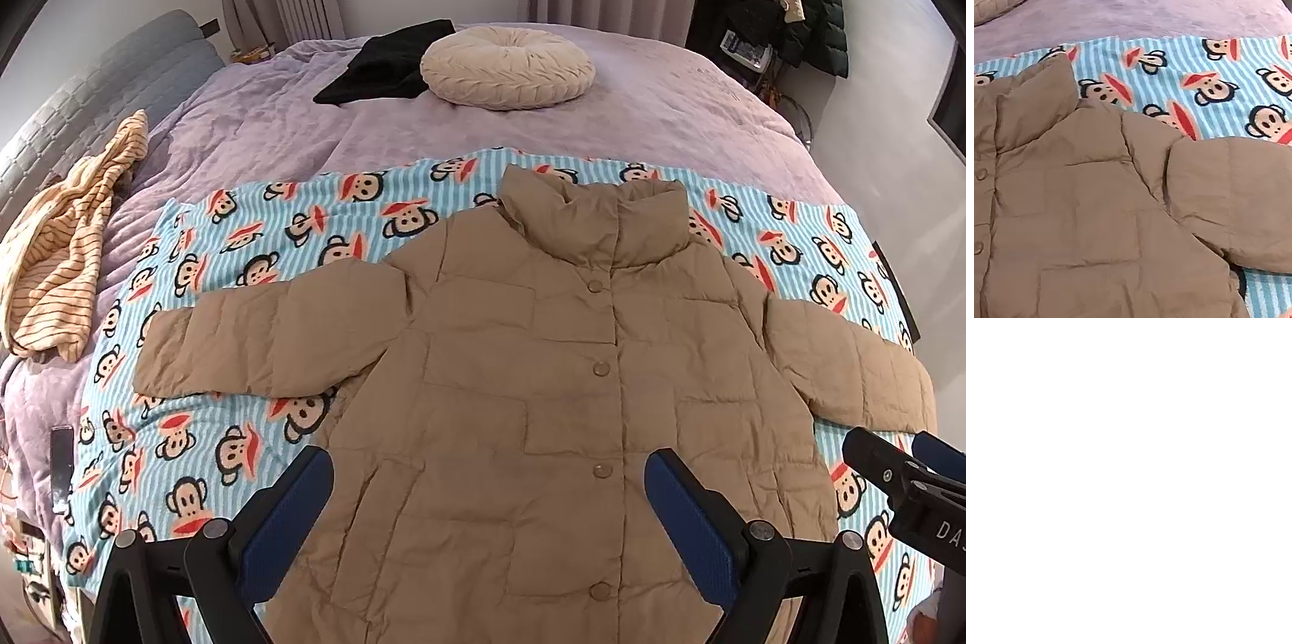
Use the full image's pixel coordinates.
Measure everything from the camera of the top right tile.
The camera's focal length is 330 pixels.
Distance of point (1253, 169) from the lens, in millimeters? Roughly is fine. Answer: About 370 millimetres.
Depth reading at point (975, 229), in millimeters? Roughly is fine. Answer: About 330 millimetres.
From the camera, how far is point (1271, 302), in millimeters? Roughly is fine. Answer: About 298 millimetres.
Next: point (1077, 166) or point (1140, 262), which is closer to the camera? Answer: Point (1140, 262).
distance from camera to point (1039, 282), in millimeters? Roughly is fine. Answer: About 292 millimetres.
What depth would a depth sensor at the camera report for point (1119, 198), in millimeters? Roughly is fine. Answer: About 350 millimetres.
